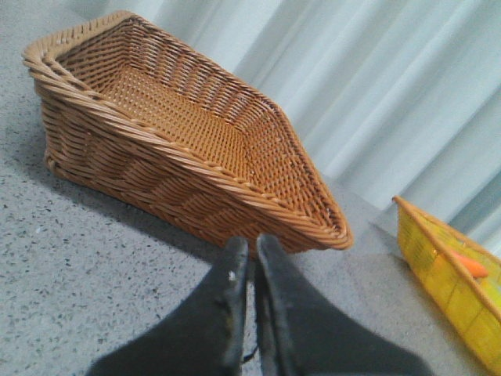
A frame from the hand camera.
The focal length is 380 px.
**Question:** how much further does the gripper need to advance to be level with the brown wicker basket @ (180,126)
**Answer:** 30.1 centimeters forward.

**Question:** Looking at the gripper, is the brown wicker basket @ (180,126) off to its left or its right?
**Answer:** Left, I think.

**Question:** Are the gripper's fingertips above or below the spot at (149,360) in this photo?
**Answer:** The gripper's fingertips appear above the spot at (149,360) in the photo.

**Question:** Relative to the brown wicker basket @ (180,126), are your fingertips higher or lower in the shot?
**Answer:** In the shot, the fingertips appear lower than the brown wicker basket @ (180,126).

